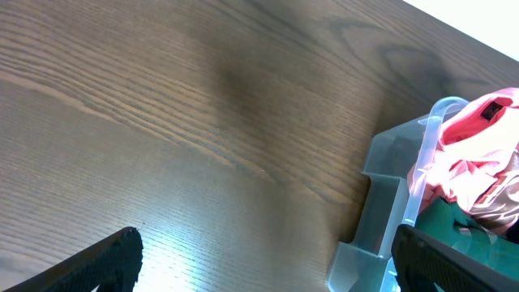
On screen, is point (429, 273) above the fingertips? no
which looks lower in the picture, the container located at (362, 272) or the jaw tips the container located at (362, 272)
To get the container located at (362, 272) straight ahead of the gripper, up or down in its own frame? down
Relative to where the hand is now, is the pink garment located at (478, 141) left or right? right
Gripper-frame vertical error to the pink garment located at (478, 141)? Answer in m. down: 0.030 meters
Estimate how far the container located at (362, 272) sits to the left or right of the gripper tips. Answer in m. right: 0.122 meters
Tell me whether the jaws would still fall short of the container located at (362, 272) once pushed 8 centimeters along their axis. yes
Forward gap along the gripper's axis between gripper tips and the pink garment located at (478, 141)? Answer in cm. 15.0 centimeters
